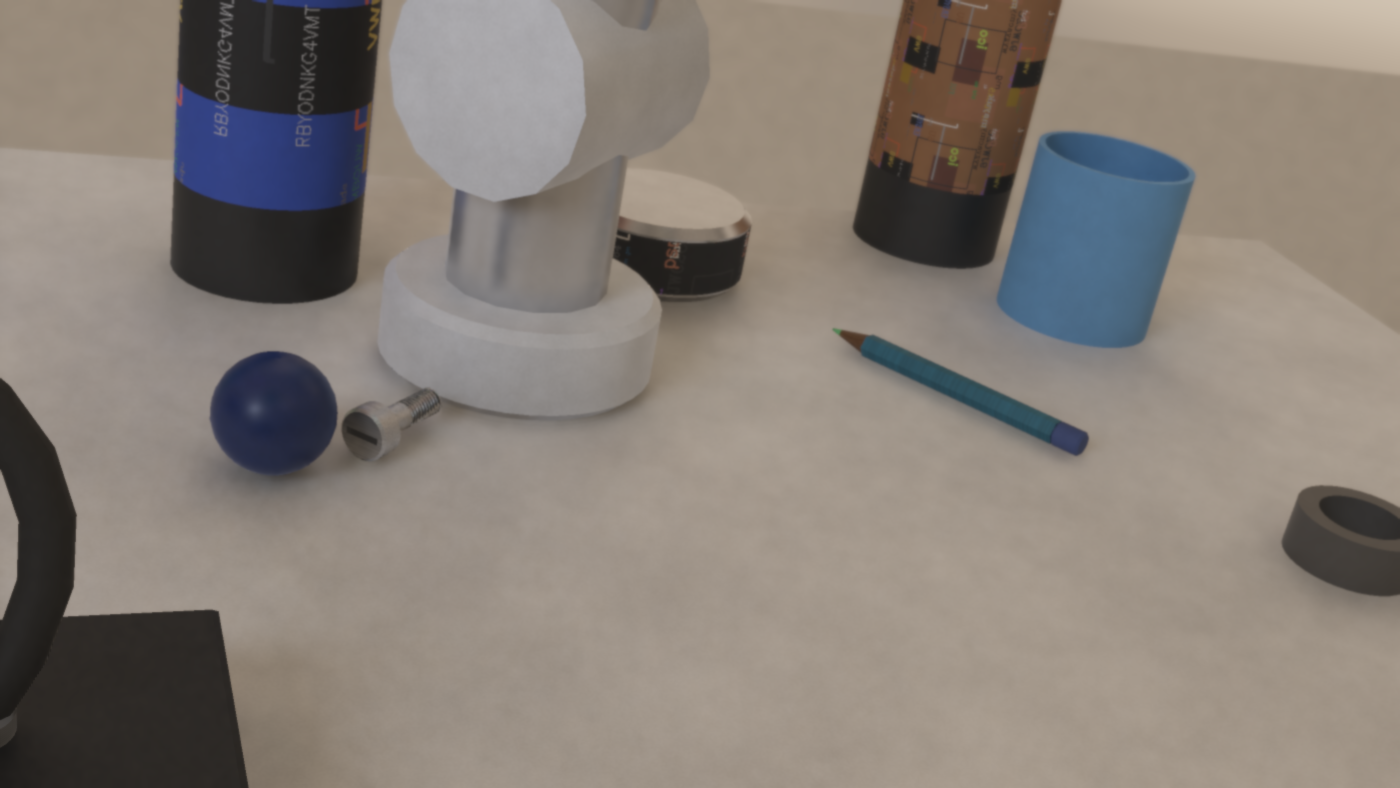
How far away from the viewer does the pencil located at (969, 392) sit?
[1] 12.3 inches
[2] 26.9 inches
-> [2]
Given 10 inches, is the mug located at (1094, 238) nearer the camera than that?
[1] Yes
[2] No
-> [2]
Estimate how far from the lens the surface at (620, 247) is.
[1] 28.4 inches
[2] 47.0 inches
[3] 17.2 inches
[4] 10.4 inches
-> [1]
